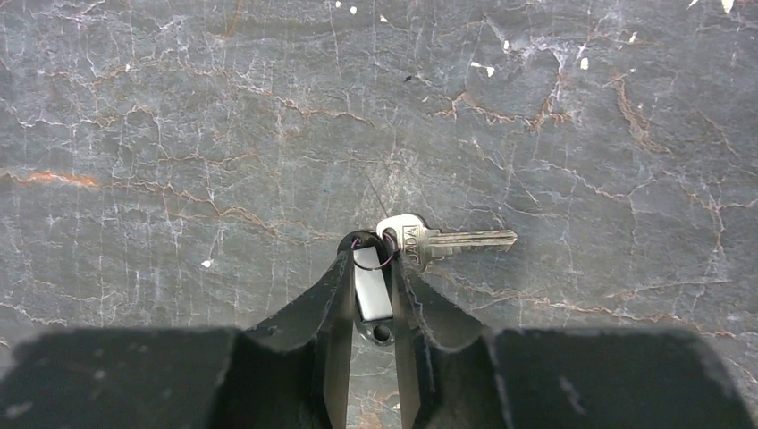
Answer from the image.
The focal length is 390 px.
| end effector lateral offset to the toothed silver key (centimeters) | 2.1 to the right |
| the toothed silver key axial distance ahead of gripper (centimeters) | 0.5 |
